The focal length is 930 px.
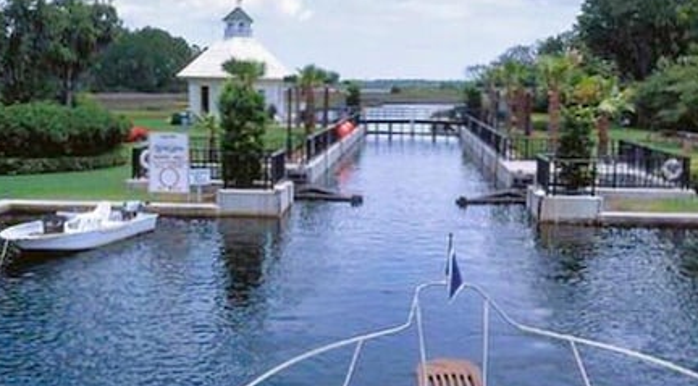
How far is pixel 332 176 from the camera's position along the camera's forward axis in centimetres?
3523

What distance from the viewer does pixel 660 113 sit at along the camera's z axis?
5032 cm

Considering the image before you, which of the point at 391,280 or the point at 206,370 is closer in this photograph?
the point at 206,370

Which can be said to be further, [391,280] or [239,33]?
[239,33]

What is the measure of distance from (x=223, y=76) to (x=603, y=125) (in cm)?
2647

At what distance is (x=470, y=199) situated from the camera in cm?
2692

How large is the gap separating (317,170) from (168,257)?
1575cm

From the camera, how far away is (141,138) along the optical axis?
4470 cm

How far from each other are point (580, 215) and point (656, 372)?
39.5 ft

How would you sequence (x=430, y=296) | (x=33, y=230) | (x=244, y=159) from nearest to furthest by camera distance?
(x=430, y=296) < (x=33, y=230) < (x=244, y=159)

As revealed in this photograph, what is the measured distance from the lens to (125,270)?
17.5 meters

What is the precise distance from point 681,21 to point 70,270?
57165 mm

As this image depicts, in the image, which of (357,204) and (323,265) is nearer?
(323,265)

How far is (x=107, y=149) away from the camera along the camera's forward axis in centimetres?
3515

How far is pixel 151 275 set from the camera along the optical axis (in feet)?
56.2

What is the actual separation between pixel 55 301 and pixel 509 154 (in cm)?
2381

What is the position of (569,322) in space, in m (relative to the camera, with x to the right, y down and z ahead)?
(3.36, 1.97, 14.05)

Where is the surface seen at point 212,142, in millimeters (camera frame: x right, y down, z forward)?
(-4219, -1545, 29181)

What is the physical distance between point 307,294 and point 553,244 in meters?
7.20

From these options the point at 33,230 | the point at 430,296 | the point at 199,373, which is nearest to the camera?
the point at 199,373

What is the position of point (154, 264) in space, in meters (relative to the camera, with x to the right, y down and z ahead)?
(-3.75, 1.37, 18.13)

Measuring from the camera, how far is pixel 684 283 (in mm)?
16675

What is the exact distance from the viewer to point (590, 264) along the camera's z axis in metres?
18.5
